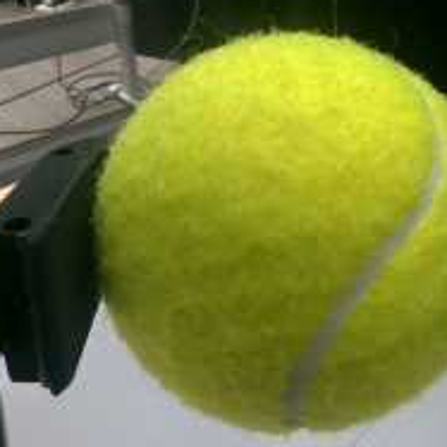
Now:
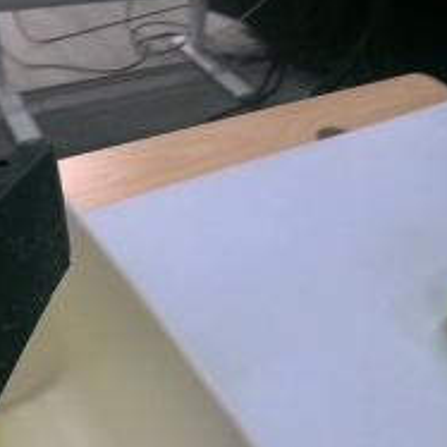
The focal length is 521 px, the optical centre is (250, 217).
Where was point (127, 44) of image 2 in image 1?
[64, 100]
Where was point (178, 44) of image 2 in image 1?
[114, 91]
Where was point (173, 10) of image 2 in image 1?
[107, 60]
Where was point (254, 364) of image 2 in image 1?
[120, 385]
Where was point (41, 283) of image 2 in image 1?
on the gripper
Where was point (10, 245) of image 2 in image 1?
on the gripper
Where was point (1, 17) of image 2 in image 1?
out of view
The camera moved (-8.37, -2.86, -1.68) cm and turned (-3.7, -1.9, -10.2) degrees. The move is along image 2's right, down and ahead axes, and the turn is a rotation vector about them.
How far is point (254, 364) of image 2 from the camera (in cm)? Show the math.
Same point in image 1: (120, 385)
Lens distortion: small
With the camera's turn undone = (120, 385) rotated by (3.7, 1.9, 10.2) degrees = (116, 324)
Shift in x = 116 - 254 = -138 px
Pixels from centre = 116 - 250 = -134 px
Depth = (focal length × move right - pixels from centre × move ahead) / shift = (521 × (-8.37) - (-134) × (-1.68)) / (-138) = (-4360.77 - 225.12) / (-138) = -4585.89 / (-138) = 33.2 cm
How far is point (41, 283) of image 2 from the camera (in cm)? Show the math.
Same point in image 1: it moves with the camera, so can't triangulate
Depth by eye ≈ 8.9 cm
